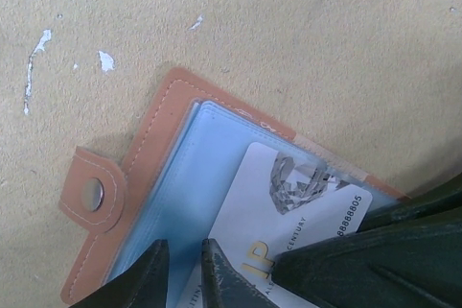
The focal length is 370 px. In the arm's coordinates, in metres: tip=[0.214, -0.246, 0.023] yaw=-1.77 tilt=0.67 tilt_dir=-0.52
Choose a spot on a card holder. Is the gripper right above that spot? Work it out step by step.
Card holder: at (167, 191)
Where the gripper would land: (183, 245)
Offset right in the picture: about -0.007 m
Offset up in the picture: about 0.023 m
Picture right, in the arm's axes = (cos(yaw), sin(yaw)) = (cos(-1.77), sin(-1.77)) = (-0.198, -0.980)
Picture up, in the arm's axes = (-sin(yaw), cos(yaw)) = (0.980, -0.198)
Move = offset right * picture right + offset up * picture up = -0.007 * (-0.198, -0.980) + 0.023 * (0.980, -0.198) = (0.024, 0.002) m
Goal = tip + move = (0.214, -0.246) + (0.024, 0.002) = (0.238, -0.244) m
Length of the move = sqrt(0.024^2 + 0.002^2) = 0.024 m
Lined up (within 0.02 m)? 0.024 >= 0.02, so no
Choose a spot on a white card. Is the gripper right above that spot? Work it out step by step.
White card: at (284, 205)
Where the gripper would land: (183, 245)
Offset right in the picture: about 0.040 m
Offset up in the picture: about 0.016 m
Picture right, in the arm's axes = (cos(yaw), sin(yaw)) = (cos(-1.77), sin(-1.77)) = (-0.198, -0.980)
Picture up, in the arm's axes = (-sin(yaw), cos(yaw)) = (0.980, -0.198)
Move = offset right * picture right + offset up * picture up = 0.040 * (-0.198, -0.980) + 0.016 * (0.980, -0.198) = (0.008, -0.042) m
Goal = tip + move = (0.214, -0.246) + (0.008, -0.042) = (0.222, -0.288) m
Length of the move = sqrt(0.008^2 + (-0.042)^2) = 0.043 m
Lined up (within 0.02 m)? 0.043 >= 0.02, so no
